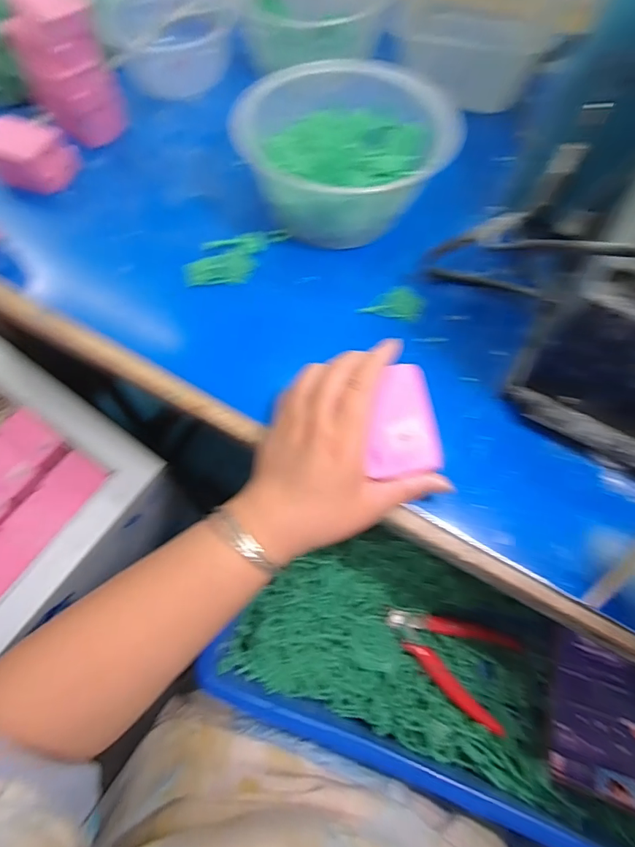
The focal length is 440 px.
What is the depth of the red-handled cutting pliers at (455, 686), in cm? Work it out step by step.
Edges: (387, 622), (521, 648)
Physical size across the line of sight ≈ 11.6 cm
Apparent size = sqrt((521 - 387)^2 + (648 - 622)^2) = 136 px
Depth = focal length * physical size / apparent size = 440 * 11.6 / 136 = 37.5 cm
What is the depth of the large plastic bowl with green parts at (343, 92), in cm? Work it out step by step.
Edges: (229, 135), (465, 135)
Physical size across the line of sight ≈ 20.7 cm
Apparent size = 465 - 229 = 236 px
Depth = focal length * physical size / apparent size = 440 * 20.7 / 236 = 38.6 cm
